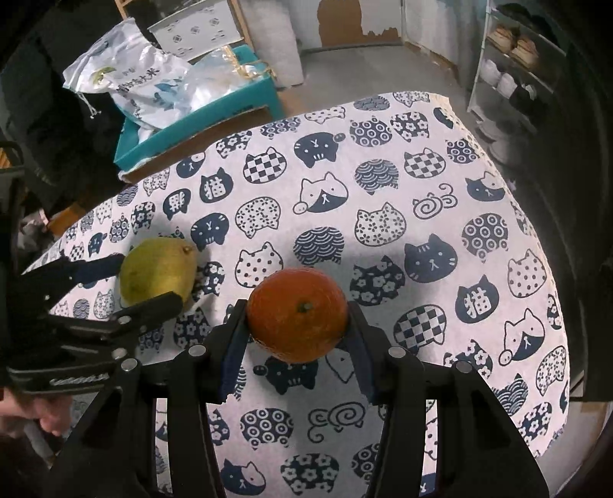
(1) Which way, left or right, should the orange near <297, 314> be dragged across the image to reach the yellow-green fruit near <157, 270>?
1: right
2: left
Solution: 2
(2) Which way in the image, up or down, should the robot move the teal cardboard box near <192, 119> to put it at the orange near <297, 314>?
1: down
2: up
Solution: 1
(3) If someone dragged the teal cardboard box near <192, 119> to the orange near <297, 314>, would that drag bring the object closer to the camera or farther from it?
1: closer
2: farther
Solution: 1
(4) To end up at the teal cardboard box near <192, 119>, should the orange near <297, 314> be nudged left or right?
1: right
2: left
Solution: 2
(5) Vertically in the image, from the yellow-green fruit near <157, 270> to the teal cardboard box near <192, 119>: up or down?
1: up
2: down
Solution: 1
